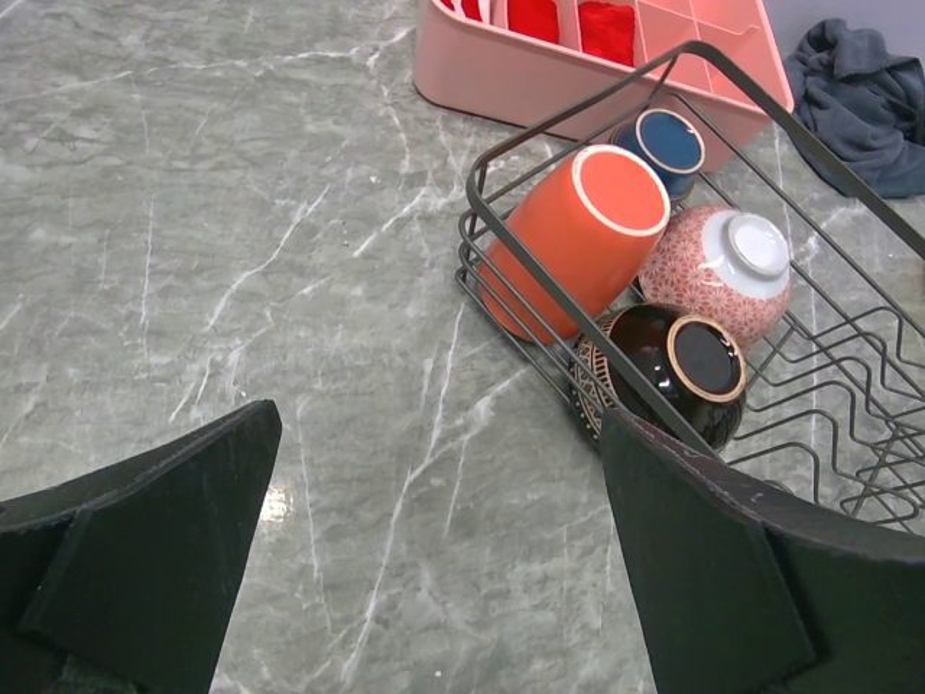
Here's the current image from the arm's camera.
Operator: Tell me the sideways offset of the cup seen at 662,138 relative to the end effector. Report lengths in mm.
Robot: Right 129mm.
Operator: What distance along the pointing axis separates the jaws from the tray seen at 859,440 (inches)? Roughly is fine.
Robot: 6in.
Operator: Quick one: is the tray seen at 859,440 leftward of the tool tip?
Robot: Nope.
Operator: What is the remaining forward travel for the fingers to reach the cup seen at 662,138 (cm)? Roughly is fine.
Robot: 25cm.
